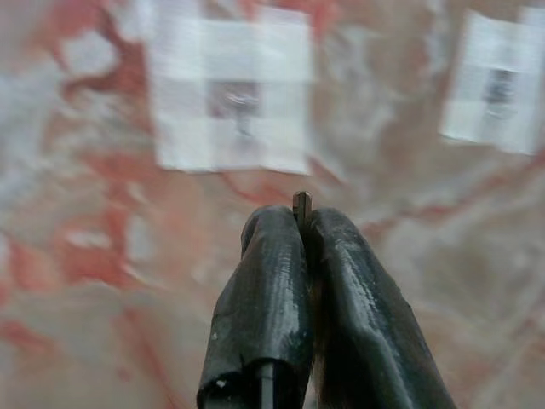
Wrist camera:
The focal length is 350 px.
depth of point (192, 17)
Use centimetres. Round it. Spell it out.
twenty centimetres

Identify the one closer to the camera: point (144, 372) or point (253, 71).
point (253, 71)

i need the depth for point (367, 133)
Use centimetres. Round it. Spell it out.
twenty-six centimetres

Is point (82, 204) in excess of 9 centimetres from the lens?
yes

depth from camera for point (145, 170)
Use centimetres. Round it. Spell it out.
twenty-two centimetres

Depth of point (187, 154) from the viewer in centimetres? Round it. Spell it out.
twenty-three centimetres

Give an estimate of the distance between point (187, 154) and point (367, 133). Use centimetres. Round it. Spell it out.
thirteen centimetres

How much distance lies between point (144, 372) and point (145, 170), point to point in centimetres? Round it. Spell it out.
seventeen centimetres

